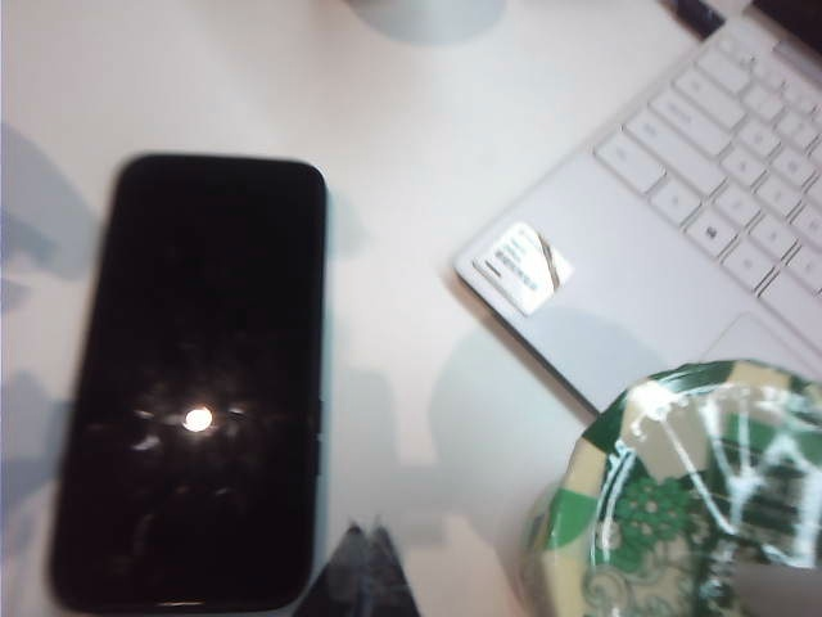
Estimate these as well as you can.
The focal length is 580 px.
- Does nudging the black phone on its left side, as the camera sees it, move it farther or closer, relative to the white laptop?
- closer
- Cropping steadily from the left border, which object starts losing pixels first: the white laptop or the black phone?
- the black phone
